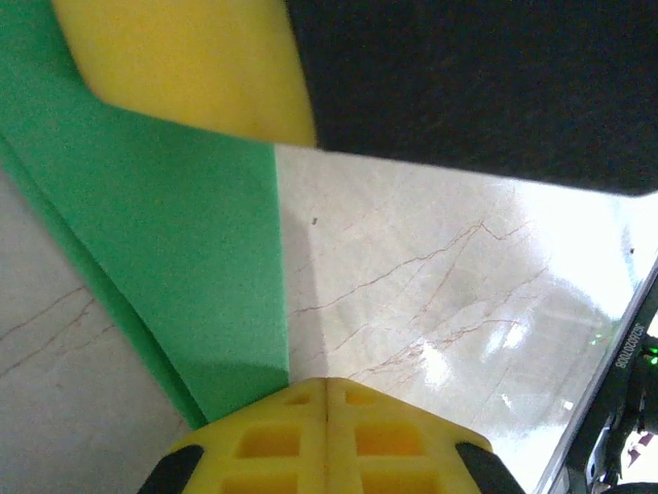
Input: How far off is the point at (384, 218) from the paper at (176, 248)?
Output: Straight line: 55 mm.
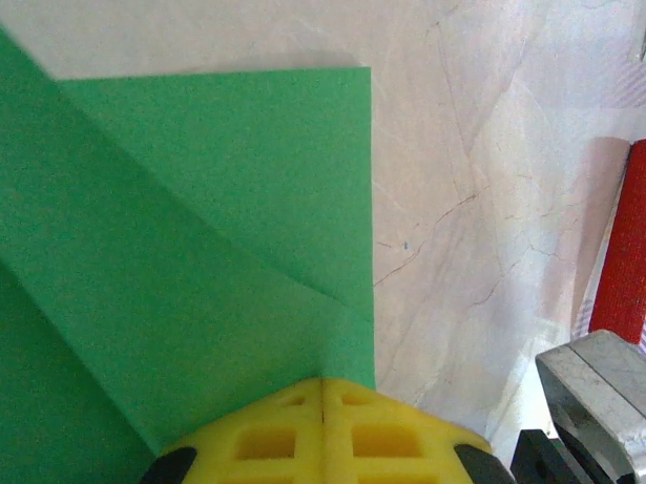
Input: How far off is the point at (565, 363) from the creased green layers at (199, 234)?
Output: Straight line: 113 mm.
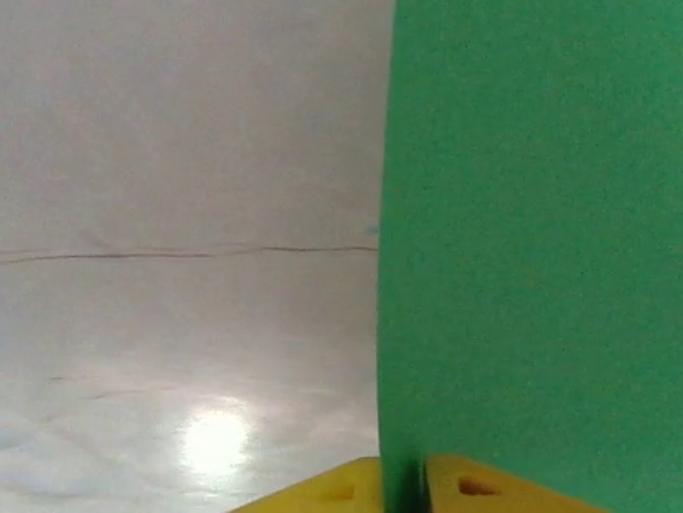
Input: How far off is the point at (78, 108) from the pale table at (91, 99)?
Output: Straight line: 3 mm.
